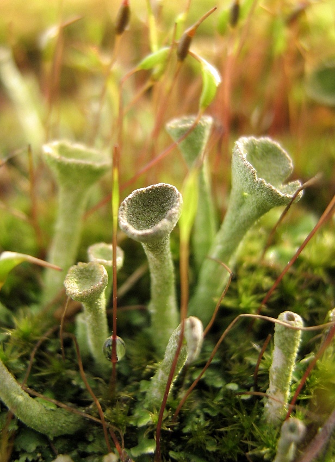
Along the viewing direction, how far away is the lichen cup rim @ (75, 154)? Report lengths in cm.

5.1 centimetres

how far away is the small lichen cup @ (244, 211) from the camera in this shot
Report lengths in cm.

4.4 centimetres

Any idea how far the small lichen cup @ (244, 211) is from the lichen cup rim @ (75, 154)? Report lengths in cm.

1.7 centimetres

